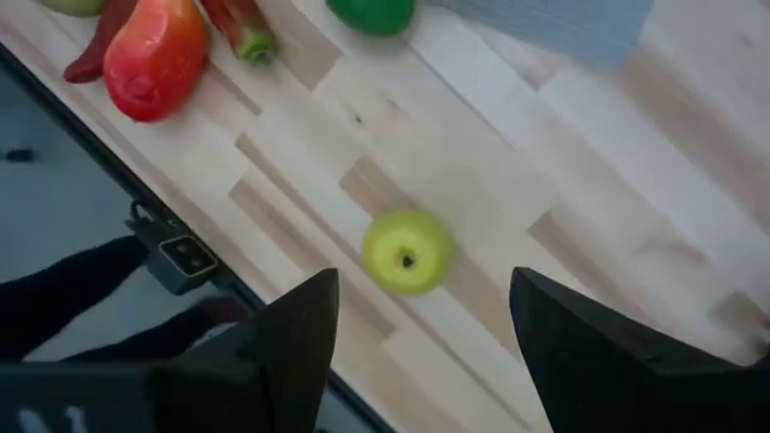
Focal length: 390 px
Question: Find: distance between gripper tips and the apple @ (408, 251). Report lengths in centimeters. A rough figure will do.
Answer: The apple @ (408, 251) is 19cm away.

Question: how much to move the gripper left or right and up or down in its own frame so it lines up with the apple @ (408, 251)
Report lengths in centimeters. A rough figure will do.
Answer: Move 1cm right and 7cm down.

